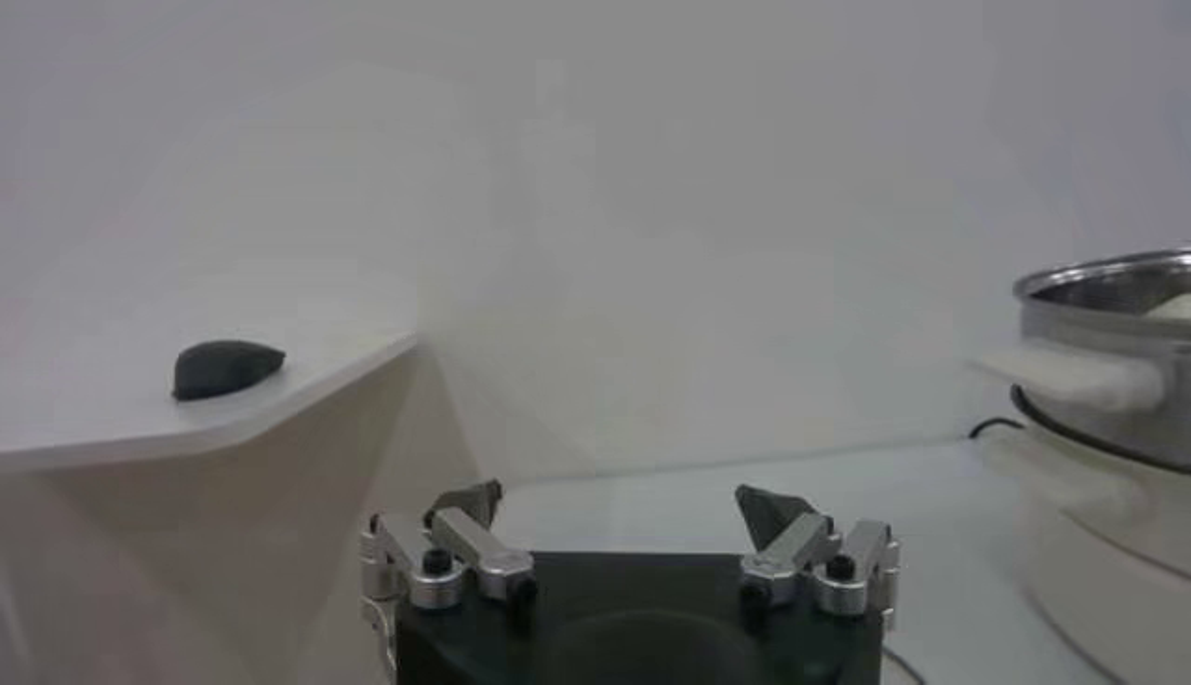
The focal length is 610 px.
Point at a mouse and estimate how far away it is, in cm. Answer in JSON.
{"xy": [220, 367], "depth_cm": 48.3}
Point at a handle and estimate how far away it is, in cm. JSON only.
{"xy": [1061, 479], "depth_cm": 33.2}
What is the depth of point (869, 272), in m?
0.674
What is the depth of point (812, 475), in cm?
66.9
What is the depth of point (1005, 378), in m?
0.347
